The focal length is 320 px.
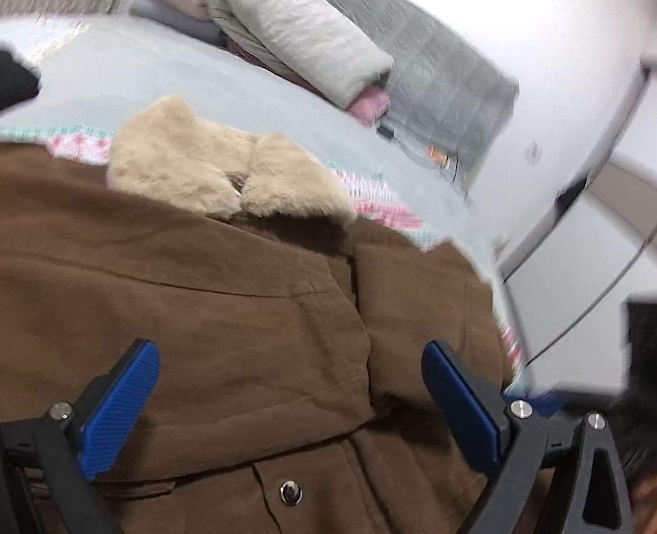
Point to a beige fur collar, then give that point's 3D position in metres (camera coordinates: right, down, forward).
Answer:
[218, 171], at (-0.102, -0.090, 0.278)

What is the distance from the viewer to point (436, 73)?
1.343 meters

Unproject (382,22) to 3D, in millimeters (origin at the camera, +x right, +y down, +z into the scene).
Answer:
(318, -1241, 1280)

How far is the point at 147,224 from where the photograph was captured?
7.90 inches

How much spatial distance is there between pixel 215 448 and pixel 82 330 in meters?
0.098

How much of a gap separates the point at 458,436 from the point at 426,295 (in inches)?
8.64

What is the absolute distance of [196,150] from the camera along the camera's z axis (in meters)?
0.269

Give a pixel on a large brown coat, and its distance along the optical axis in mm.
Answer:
[177,322], 180 mm

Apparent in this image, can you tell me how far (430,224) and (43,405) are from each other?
72.3cm

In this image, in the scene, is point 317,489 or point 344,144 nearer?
point 317,489

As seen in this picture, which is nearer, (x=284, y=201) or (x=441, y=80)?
(x=284, y=201)

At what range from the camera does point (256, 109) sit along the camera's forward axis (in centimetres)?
64.7

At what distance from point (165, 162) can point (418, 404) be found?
0.277 meters

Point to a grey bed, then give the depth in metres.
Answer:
[198, 77], 0.632 metres

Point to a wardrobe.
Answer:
[640, 218]

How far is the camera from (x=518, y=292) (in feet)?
5.223

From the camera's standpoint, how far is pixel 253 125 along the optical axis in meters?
0.568

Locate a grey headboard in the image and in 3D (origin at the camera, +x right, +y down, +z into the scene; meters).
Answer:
(447, 77), at (0.635, -0.943, 1.340)

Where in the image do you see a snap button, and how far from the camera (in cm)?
[291,491], 14.9 cm

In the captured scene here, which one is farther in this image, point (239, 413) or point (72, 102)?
point (72, 102)

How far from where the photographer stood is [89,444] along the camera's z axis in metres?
0.053

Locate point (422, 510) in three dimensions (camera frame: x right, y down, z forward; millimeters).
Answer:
(73, 172, 171)

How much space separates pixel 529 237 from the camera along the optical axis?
5.394 feet
